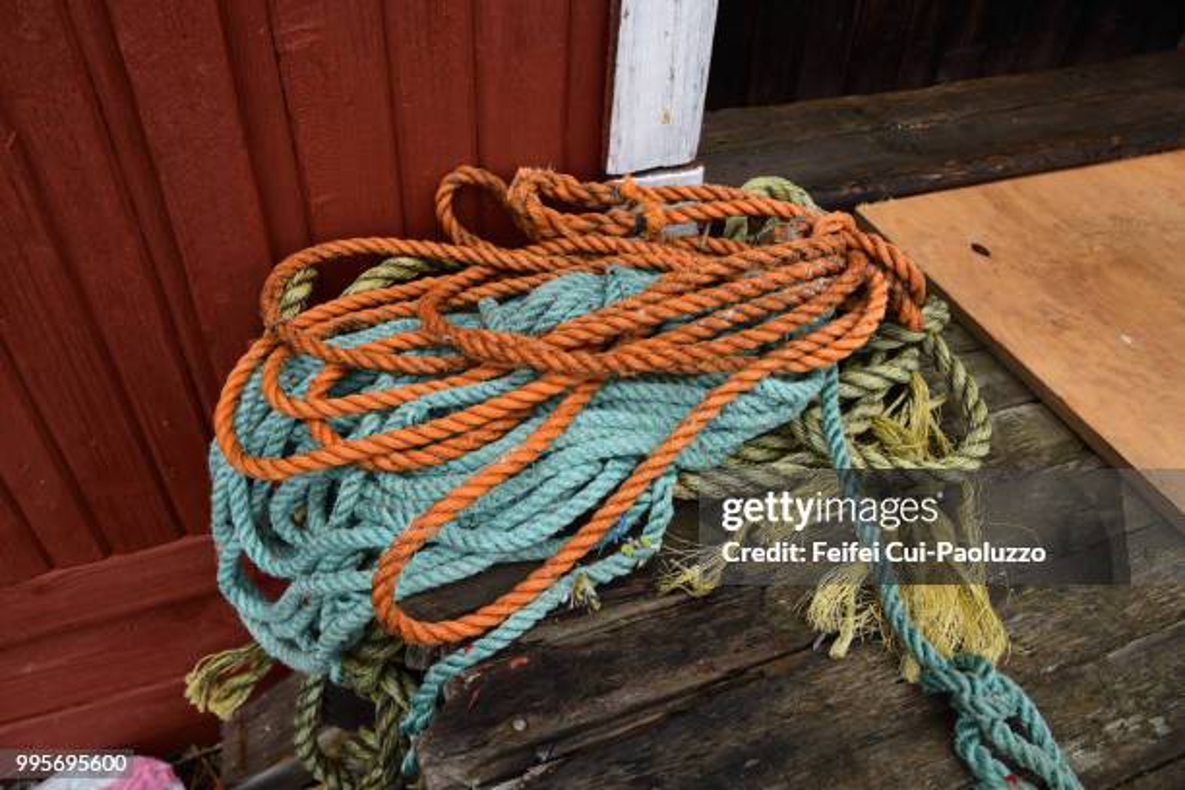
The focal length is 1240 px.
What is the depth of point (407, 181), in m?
1.397
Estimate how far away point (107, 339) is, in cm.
138.3
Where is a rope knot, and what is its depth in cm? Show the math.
Location: (972, 690)
Edges: (932, 668), (1017, 711)
Span in pixels = sqrt((1017 - 932)^2 + (711 - 668)^2) = 95 px
Physical span ≈ 8.8 cm
Distance from the camera = focal length * physical span / span in pixels = 1240 * 8.8 / 95 = 114.9 cm
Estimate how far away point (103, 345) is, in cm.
138.7
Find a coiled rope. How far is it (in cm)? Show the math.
Location: (519, 407)
Edges: (223, 552), (880, 239)
Span in pixels = sqrt((880 - 223)^2 + (552 - 239)^2) = 728 px
Physical span ≈ 74.4 cm
Distance from the camera = focal length * physical span / span in pixels = 1240 * 74.4 / 728 = 126.7 cm
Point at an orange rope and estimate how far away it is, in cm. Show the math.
Location: (576, 353)
Edges: (221, 446), (895, 248)
Span in pixels = sqrt((895 - 221)^2 + (446 - 248)^2) = 702 px
Physical span ≈ 72.6 cm
Distance from the camera = focal length * physical span / span in pixels = 1240 * 72.6 / 702 = 128.2 cm
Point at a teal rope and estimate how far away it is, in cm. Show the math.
Location: (537, 519)
Edges: (212, 461), (1036, 711)
Span in pixels = sqrt((1036 - 212)^2 + (711 - 461)^2) = 861 px
Physical span ≈ 86.8 cm
Distance from the camera = focal length * physical span / span in pixels = 1240 * 86.8 / 861 = 125.0 cm
